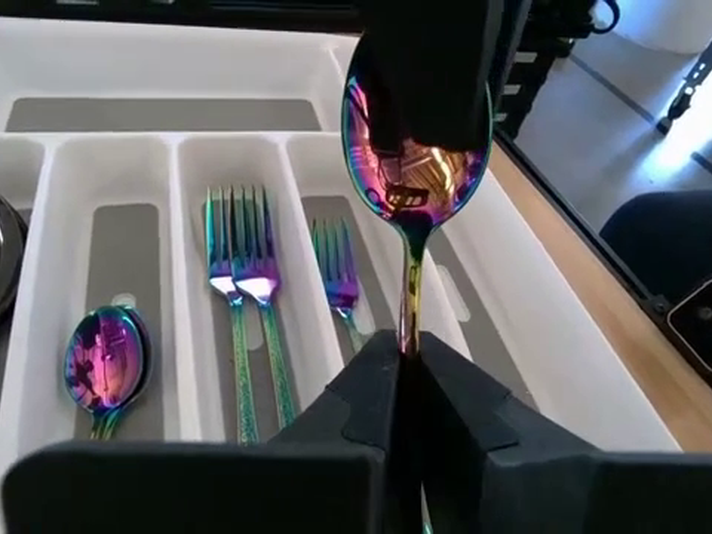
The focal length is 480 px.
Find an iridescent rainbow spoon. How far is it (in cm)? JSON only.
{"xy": [104, 362], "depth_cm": 20.0}
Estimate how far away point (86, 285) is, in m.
0.244
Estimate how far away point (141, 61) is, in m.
0.351
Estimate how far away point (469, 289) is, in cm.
28.9
